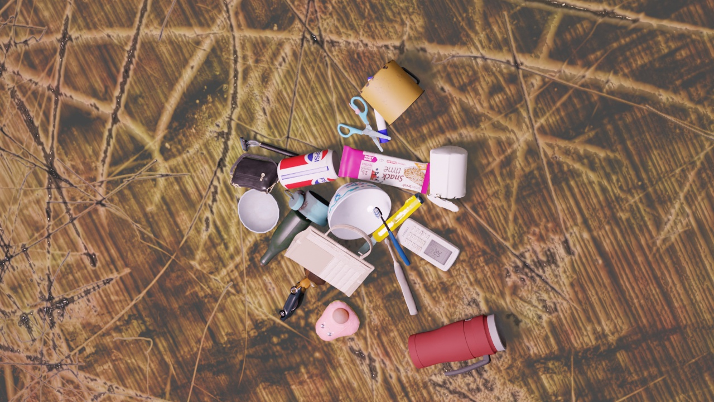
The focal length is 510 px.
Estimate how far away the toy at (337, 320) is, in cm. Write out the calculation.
Edge pixels: (315, 323), (360, 323)
Physical size ≈ 10.5 cm
Size in the image = 360 - 315 = 45 px
Depth = focal length · physical size / size in the image = 510 · 10.5 / 45 = 119.0 cm
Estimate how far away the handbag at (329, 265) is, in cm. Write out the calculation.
Edge pixels: (300, 232), (367, 276)
Physical size ≈ 17.3 cm
Size in the image = √((367 - 300)² + (276 - 232)²) = 80 px
Depth = focal length · physical size / size in the image = 510 · 17.3 / 80 = 110.3 cm
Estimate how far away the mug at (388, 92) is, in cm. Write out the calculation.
Edge pixels: (375, 109), (411, 72)
Physical size ≈ 10.7 cm
Size in the image = √((411 - 375)² + (109 - 72)²) = 52 px
Depth = focal length · physical size / size in the image = 510 · 10.7 / 52 = 104.9 cm
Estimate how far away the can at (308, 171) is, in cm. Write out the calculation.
Edge pixels: (277, 175), (339, 163)
Physical size ≈ 14.2 cm
Size in the image = √((339 - 277)² + (175 - 163)²) = 63 px
Depth = focal length · physical size / size in the image = 510 · 14.2 / 63 = 115.0 cm
